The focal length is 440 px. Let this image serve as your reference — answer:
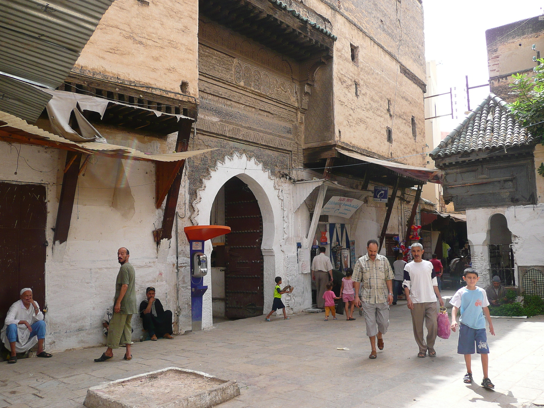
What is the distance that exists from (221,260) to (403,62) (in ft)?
33.5

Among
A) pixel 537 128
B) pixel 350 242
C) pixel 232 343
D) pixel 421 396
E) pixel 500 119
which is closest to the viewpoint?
pixel 421 396

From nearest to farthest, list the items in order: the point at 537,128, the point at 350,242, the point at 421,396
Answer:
1. the point at 421,396
2. the point at 537,128
3. the point at 350,242

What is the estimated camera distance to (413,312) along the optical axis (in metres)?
5.92

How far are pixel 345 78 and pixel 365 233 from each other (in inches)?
207

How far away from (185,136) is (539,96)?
24.0ft

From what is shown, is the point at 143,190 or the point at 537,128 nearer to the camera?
the point at 143,190

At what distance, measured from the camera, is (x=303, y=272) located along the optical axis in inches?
448

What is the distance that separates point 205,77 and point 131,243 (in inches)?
156

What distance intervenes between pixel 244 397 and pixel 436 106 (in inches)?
1237

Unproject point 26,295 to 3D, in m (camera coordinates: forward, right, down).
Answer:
(6.19, -3.43, 1.29)

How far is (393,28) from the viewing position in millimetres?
15811

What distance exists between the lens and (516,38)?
20.9m

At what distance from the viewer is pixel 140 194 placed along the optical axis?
7.93 meters

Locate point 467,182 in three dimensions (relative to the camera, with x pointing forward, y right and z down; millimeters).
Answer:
(10850, 4789, -534)

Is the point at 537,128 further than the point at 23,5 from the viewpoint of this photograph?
Yes

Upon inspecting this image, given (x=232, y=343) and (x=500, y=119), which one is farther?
(x=500, y=119)

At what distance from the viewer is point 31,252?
657cm

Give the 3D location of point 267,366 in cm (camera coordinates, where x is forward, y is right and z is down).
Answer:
(556, -5, 204)

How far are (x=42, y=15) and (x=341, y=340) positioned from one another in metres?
6.04

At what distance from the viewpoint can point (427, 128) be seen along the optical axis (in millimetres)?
28076

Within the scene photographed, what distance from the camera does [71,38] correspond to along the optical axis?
16.0ft

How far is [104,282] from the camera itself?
7.29 meters
